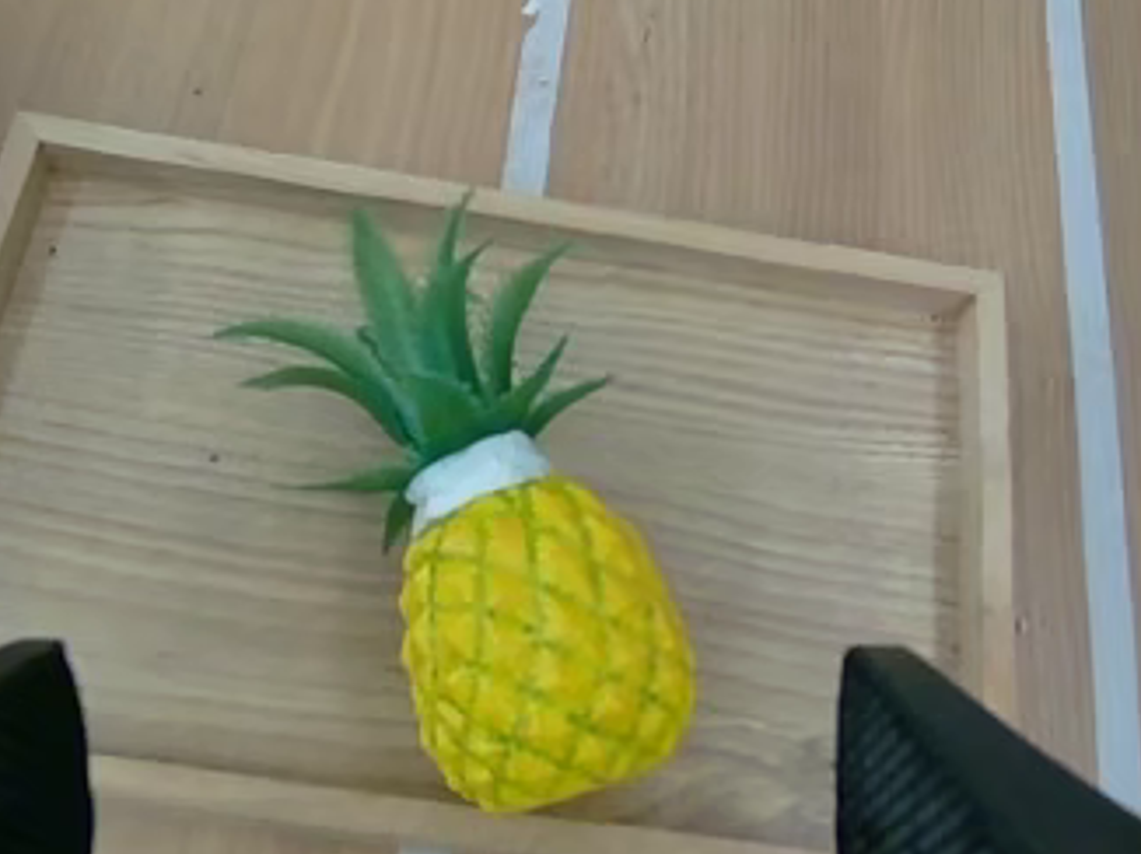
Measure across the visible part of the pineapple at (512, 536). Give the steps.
Actual size ≈ 13.3 cm
Edge pixels: (354, 213), (632, 779)
Size in pixels = sqrt((632 - 354)^2 + (779 - 213)^2) = 631 px
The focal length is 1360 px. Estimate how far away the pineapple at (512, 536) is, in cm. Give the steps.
Distance from the camera = focal length * actual size / size in pixels = 1360 * 13.3 / 631 = 28.7 cm
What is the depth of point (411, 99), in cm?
39.4
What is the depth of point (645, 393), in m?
0.353
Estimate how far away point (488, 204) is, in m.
0.355
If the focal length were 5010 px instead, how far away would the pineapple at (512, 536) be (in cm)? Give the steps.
Distance from the camera = focal length * actual size / size in pixels = 5010 * 13.3 / 631 = 105.6 cm
